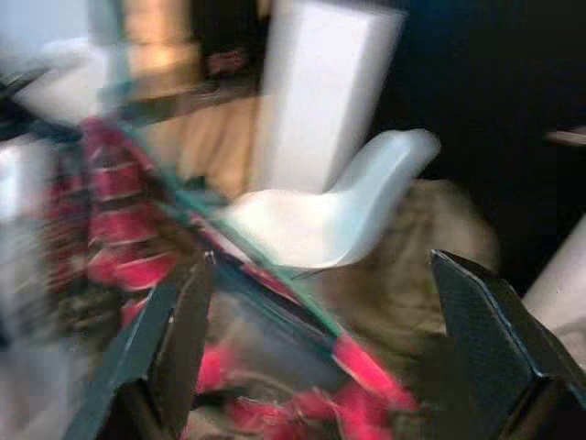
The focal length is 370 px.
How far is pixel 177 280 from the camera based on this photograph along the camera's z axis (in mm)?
90

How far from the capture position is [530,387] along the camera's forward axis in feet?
0.225

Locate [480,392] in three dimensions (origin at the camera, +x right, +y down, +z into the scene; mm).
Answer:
(44, 41, 83)

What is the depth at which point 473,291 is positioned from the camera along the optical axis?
9.1cm

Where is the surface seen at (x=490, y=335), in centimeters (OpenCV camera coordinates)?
(4.5, 2.7, 8.1)

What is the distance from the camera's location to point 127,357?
69 millimetres

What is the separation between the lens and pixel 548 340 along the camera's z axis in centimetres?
7.2

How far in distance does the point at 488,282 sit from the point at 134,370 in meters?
0.081

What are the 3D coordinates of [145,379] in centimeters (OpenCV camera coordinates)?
(-2.6, 3.0, 6.7)

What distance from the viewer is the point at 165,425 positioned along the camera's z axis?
0.074 m

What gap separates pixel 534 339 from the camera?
0.073 meters

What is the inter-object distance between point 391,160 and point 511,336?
0.967 metres

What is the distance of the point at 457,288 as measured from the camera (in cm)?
10.0

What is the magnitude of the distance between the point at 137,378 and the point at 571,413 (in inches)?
3.03

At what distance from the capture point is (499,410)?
0.076 m
